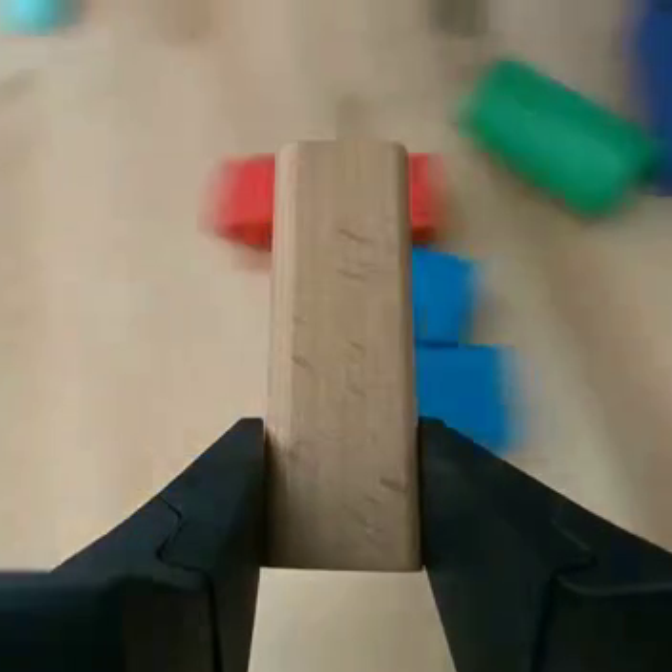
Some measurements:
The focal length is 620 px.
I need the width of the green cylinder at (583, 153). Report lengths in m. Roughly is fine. 0.03 m.
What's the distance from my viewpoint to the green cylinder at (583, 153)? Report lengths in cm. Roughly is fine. 19 cm.
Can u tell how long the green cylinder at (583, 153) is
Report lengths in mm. 62 mm.
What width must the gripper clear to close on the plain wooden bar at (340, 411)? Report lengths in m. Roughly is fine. 0.02 m.
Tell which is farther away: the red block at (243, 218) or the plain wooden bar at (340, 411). The red block.
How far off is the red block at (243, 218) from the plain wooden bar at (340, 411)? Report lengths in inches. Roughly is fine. 5 in.
